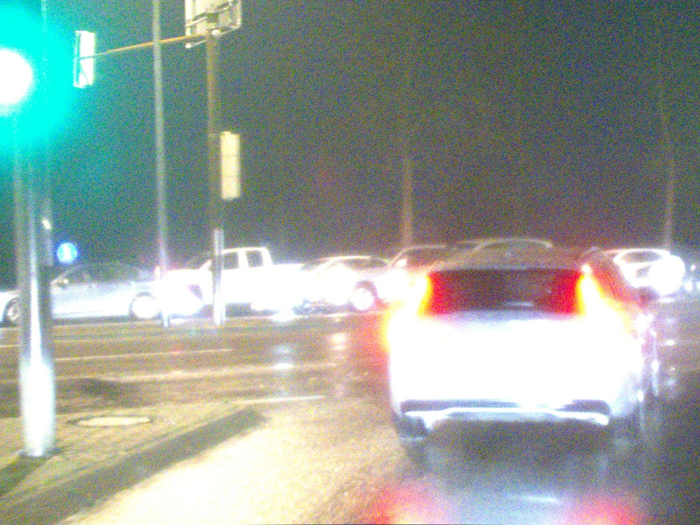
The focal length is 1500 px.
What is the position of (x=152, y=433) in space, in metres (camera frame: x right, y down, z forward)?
(-1.49, 1.28, 11.34)

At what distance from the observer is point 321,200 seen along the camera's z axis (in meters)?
60.2

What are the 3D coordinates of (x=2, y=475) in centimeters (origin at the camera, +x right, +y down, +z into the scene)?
(-214, 131, 927)

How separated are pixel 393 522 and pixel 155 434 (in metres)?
3.27

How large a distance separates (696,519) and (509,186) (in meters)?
53.9

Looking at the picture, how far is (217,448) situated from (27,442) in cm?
138

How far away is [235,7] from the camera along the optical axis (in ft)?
86.5

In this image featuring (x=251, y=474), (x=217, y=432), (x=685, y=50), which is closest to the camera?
(x=251, y=474)

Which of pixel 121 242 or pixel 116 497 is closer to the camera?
pixel 116 497

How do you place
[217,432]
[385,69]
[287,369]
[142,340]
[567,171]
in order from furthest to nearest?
[567,171] > [385,69] > [142,340] > [287,369] > [217,432]

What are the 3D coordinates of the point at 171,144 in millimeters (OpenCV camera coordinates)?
(-3041, -1991, 25546)

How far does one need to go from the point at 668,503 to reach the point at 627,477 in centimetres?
97

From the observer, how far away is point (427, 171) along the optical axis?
1855 inches

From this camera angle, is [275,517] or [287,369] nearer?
[275,517]

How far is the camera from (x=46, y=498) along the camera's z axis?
8533 mm

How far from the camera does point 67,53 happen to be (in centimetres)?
1005

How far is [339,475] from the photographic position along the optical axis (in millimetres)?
9997

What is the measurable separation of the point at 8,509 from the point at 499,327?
11.6 feet

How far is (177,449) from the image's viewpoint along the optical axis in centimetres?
1042

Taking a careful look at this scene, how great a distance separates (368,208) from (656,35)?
48.4 feet

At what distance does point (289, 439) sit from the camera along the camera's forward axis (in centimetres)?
1177

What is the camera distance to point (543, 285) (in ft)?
33.1

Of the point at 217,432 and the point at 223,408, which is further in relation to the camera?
the point at 223,408
